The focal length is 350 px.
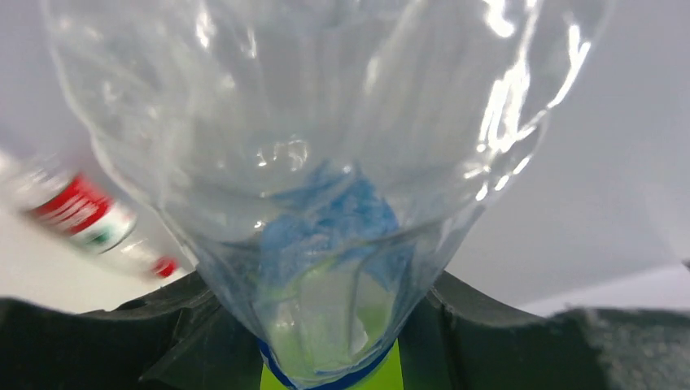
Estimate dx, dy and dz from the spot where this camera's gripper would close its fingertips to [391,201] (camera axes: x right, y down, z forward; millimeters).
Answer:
(33, -16, 50)

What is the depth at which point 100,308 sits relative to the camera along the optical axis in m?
0.439

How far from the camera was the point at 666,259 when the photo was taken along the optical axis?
0.762m

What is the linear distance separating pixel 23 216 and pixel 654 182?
0.883m

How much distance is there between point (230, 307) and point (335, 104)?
12.2 cm

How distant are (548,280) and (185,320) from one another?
2.953 ft

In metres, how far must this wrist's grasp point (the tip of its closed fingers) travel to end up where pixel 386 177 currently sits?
0.061

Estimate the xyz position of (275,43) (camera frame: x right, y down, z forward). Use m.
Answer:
(-0.034, -0.078, 0.176)

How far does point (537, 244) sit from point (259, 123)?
2.178 feet

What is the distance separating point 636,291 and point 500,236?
49.1cm

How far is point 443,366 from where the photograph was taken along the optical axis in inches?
2.38

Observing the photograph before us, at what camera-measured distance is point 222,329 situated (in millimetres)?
83

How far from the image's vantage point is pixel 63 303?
15.72 inches

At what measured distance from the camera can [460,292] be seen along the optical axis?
8.3 centimetres

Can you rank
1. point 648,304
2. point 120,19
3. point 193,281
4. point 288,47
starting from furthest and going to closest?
point 648,304
point 120,19
point 288,47
point 193,281

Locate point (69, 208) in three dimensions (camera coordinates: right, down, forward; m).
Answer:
(-0.306, 0.010, 0.389)

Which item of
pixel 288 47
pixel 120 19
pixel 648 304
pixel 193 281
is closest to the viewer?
pixel 193 281

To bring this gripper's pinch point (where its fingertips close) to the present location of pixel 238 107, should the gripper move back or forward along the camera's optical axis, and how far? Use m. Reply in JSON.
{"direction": "forward", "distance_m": 0.027}

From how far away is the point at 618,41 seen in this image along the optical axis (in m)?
0.379

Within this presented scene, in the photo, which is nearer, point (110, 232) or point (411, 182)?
point (411, 182)

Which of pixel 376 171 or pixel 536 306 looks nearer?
pixel 376 171

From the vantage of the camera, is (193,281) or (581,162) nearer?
(193,281)

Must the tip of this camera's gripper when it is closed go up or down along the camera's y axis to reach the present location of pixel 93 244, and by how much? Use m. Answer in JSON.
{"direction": "down", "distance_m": 0.036}

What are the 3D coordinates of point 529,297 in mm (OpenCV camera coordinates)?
(458, 242, 860)

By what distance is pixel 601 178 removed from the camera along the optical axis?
1.785 feet

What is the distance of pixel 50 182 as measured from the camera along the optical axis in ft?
1.294

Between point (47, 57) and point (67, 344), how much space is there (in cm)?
42.3
